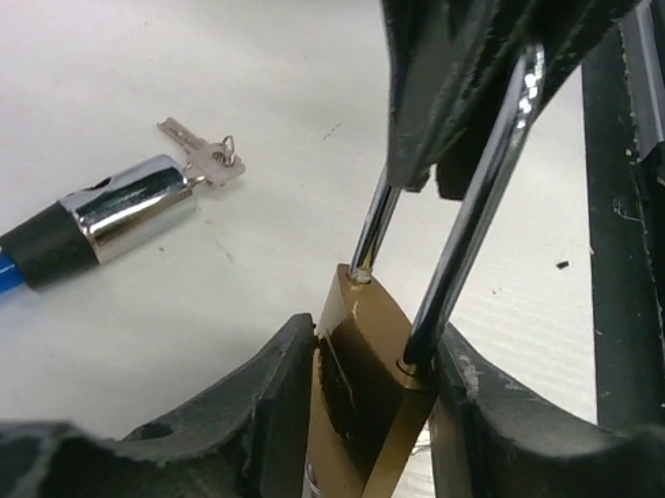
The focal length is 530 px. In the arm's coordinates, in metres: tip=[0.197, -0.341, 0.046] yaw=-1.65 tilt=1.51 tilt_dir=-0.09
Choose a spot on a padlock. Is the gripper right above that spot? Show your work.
Padlock: at (373, 387)
Spot straight below the gripper: (368, 324)
Offset right in the image: about -0.002 m
Offset up in the image: about -0.025 m
Image right, in the arm's axes = (cos(yaw), sin(yaw)) = (cos(-1.65), sin(-1.65)) = (-0.079, -0.997)
Image up, in the arm's axes = (-sin(yaw), cos(yaw)) = (0.997, -0.079)
Move = offset right * image right + offset up * image up = -0.002 * (-0.079, -0.997) + (-0.025) * (0.997, -0.079) = (-0.025, 0.004) m
Goal = tip + move = (0.197, -0.341) + (-0.025, 0.004) = (0.172, -0.337) m
Length of the move = sqrt((-0.025)^2 + 0.004^2) = 0.025 m
Lined up (within 0.02 m)? 0.025 >= 0.02, so no
